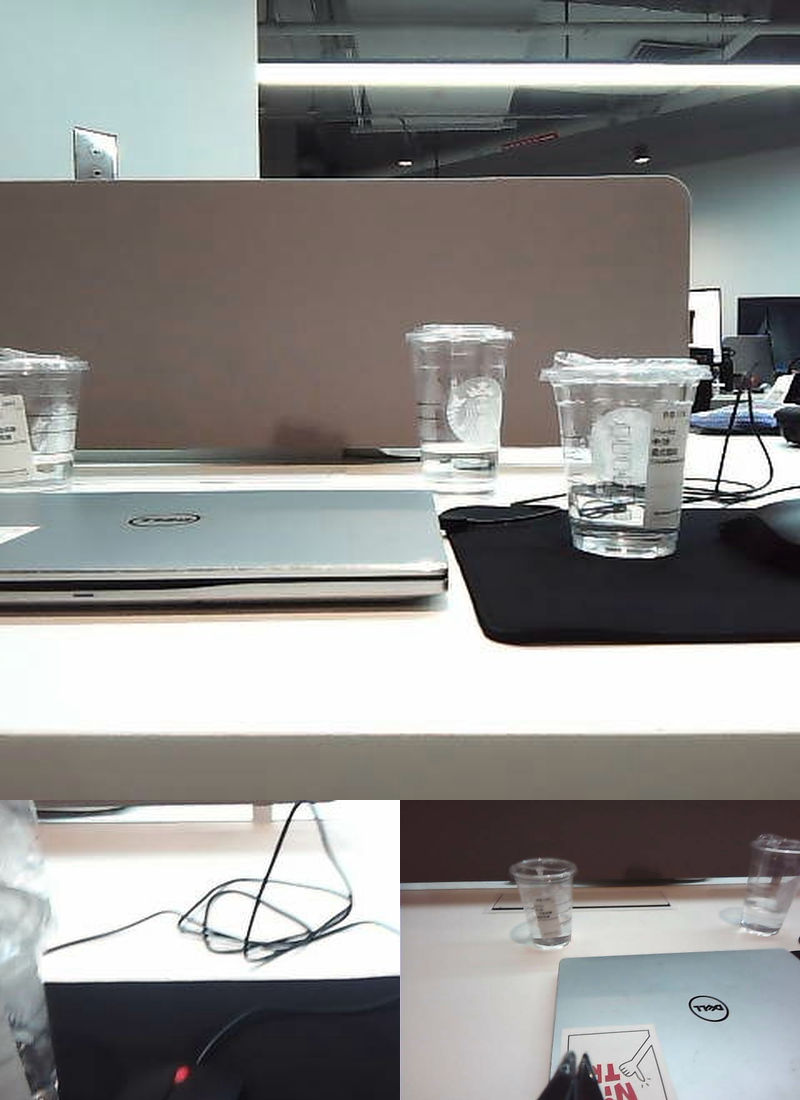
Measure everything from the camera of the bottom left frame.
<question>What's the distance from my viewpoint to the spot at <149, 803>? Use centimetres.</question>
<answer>71.3 cm.</answer>
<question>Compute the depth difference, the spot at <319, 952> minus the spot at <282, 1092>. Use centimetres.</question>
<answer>13.2 cm.</answer>
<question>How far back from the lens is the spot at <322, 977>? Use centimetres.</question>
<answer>41.9 cm.</answer>
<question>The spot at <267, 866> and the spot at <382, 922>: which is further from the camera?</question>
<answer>The spot at <267, 866>.</answer>
